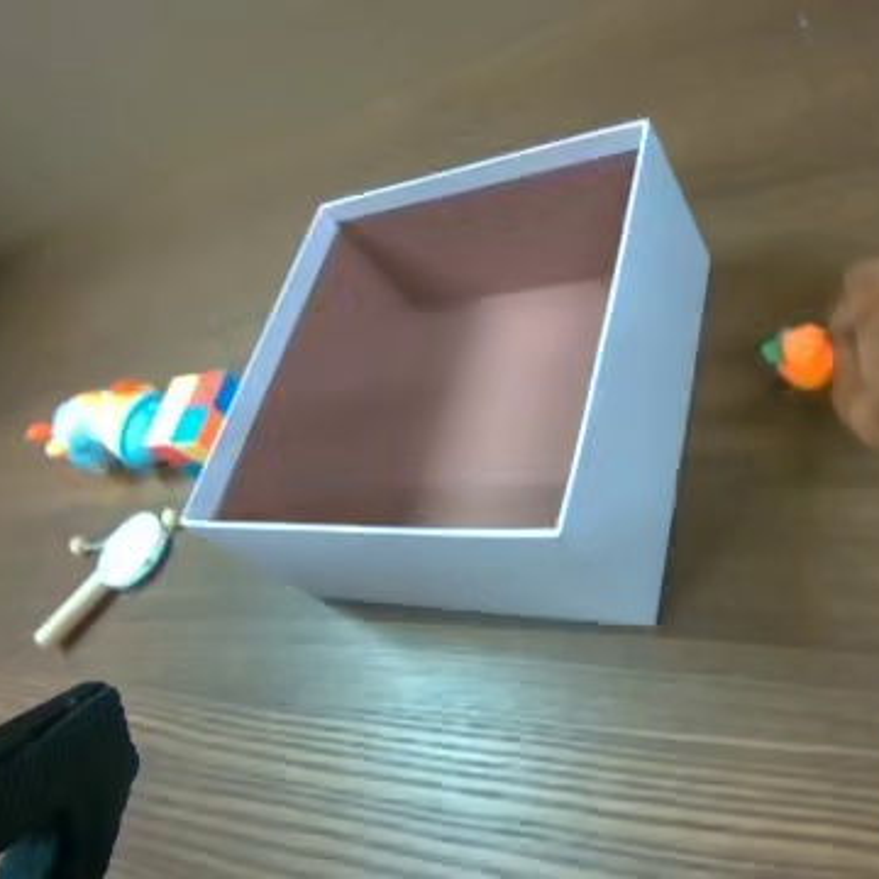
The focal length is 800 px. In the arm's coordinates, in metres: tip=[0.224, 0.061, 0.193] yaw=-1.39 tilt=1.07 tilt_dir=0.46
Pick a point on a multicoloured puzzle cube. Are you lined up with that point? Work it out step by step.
Multicoloured puzzle cube: pixel (191, 413)
Spot straight below the gripper: (809, 863)
Gap right in the picture: about -0.299 m
Gap up in the picture: about 0.241 m
Picture right, in the arm's axes = (cos(yaw), sin(yaw)) = (cos(-1.39), sin(-1.39)) = (0.180, -0.984)
Picture up, in the arm's axes = (-sin(yaw), cos(yaw)) = (0.984, 0.180)
Move = gap right * picture right + gap up * picture up = -0.299 * (0.180, -0.984) + 0.241 * (0.984, 0.180) = (0.183, 0.338) m
Goal = tip + move = (0.224, 0.061) + (0.183, 0.338) = (0.407, 0.399) m
Length of the move = sqrt(0.183^2 + 0.338^2) = 0.384 m
Lined up (within 0.02 m)? 0.384 >= 0.02, so no
